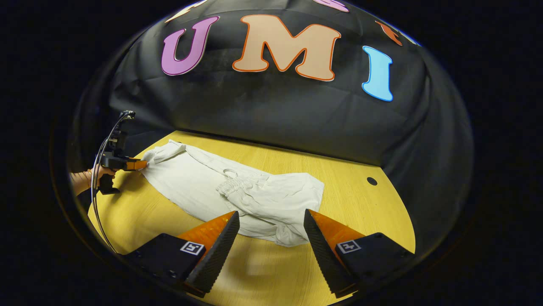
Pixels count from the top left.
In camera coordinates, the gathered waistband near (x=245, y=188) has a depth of 330 mm.
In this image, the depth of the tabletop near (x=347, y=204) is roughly 353 mm.
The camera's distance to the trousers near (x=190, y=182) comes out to 370 mm.
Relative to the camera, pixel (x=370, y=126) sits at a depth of 451 mm.
